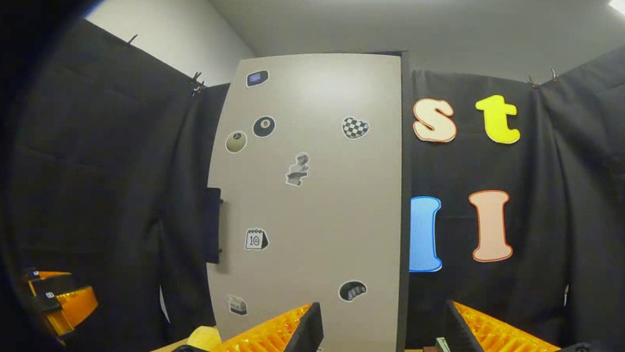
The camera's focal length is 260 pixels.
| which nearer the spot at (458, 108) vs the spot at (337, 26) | spot at (458, 108) |
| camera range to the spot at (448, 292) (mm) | 695 |
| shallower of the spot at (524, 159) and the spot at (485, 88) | spot at (524, 159) |
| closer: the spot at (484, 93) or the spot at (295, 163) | spot at (295, 163) |
